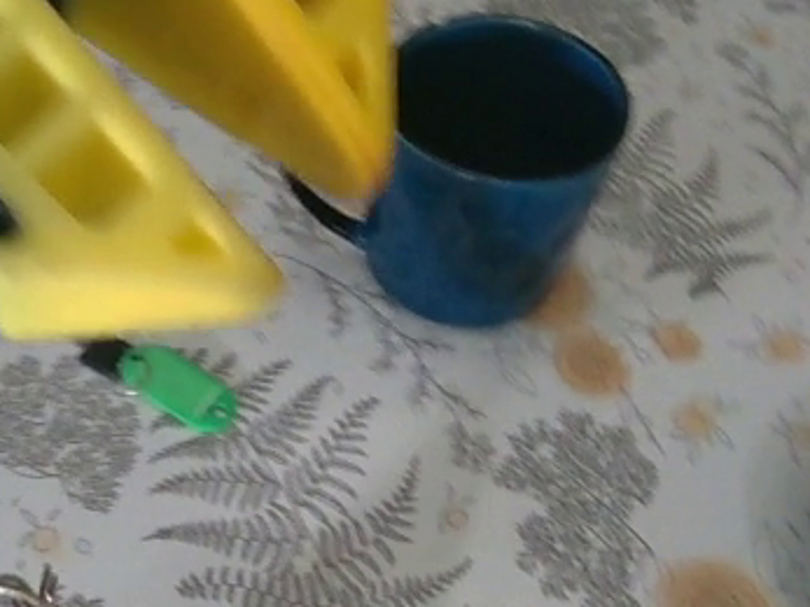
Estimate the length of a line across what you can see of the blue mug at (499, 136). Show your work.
Real span ≈ 11.5 cm
Endpoints: (378, 284), (580, 39)
Span in pixels = √((580 - 378)² + (284 - 39)²) = 318 px
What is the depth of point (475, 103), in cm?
35.8
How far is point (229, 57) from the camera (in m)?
0.125
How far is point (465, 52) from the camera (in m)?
0.343
